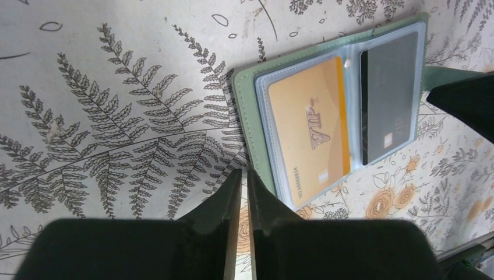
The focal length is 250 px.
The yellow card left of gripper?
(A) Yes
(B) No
B
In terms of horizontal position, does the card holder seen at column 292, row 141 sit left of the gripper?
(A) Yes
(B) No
B
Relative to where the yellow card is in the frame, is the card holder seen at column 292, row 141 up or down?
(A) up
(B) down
B
